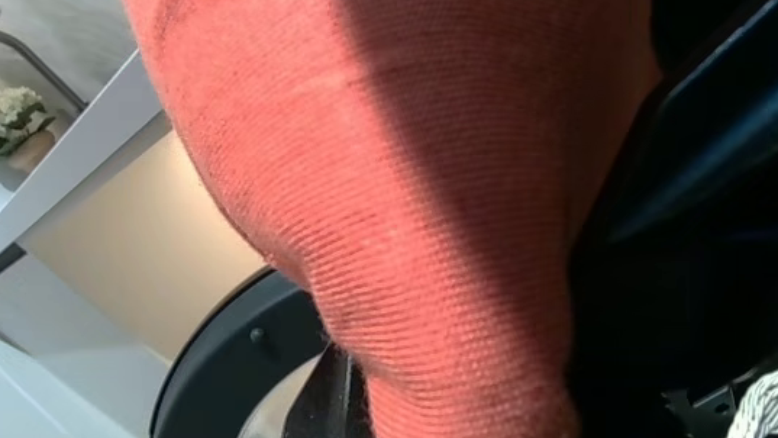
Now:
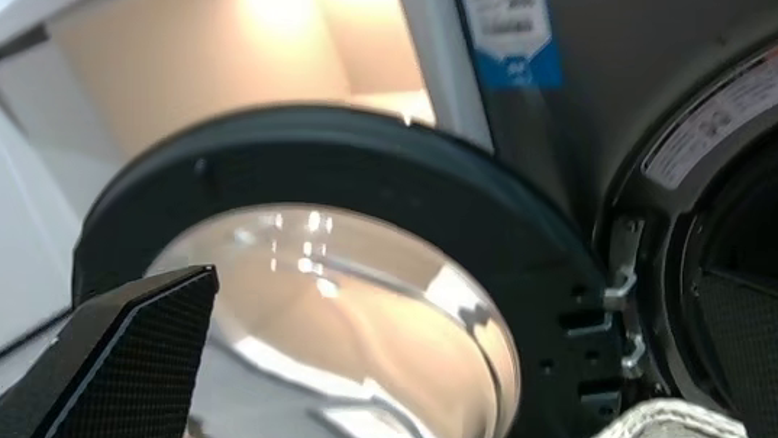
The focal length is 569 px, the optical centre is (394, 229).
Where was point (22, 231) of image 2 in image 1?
out of view
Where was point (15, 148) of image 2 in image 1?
[15, 366]
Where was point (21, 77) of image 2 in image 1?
[4, 299]
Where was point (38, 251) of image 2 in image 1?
out of view
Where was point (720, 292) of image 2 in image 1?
on the gripper
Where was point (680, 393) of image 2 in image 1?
out of view
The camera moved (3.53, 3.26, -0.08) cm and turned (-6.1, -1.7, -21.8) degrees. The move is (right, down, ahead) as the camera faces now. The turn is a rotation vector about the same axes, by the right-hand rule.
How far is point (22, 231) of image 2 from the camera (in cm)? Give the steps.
Match in image 1: out of view, so can't triangulate
Depth ≈ 140.5 cm
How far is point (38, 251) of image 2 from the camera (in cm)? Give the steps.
Match in image 1: out of view, so can't triangulate
Depth ≈ 144.1 cm
